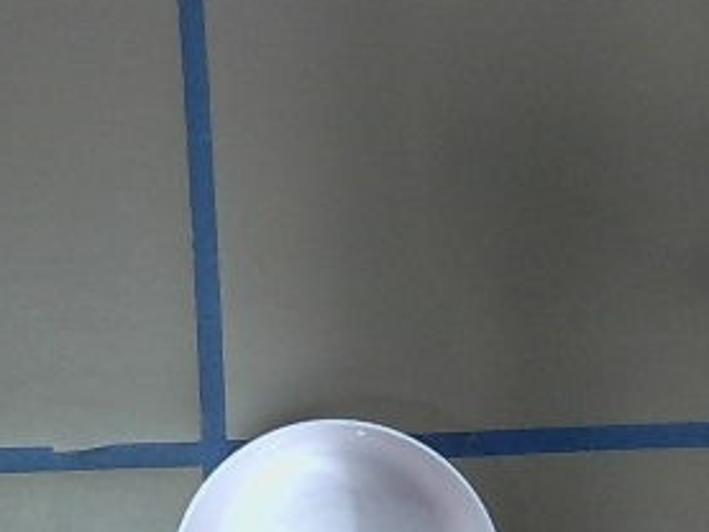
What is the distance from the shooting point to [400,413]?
47.1 cm

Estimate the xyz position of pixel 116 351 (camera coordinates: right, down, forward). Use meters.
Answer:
(-0.095, 0.034, 0.470)

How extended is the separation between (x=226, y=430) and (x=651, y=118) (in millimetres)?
208

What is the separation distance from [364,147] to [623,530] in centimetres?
18.4

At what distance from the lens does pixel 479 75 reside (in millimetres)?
478

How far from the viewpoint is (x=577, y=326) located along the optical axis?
1.554 feet

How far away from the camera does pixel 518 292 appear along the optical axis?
474mm

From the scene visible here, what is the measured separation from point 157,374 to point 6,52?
141 millimetres

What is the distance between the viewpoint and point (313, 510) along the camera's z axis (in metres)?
0.466

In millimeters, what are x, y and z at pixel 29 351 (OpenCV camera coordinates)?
(-130, 34, 470)

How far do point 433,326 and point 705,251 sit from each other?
11.1 centimetres

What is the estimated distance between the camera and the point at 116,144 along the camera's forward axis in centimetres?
47.5

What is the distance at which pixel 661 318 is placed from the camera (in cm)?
47.4

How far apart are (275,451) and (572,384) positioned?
4.78 inches

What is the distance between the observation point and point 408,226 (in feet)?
1.558

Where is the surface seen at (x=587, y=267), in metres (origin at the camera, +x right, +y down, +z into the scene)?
(0.092, 0.001, 0.475)

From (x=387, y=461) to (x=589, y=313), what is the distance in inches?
3.95

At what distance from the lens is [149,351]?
471 millimetres
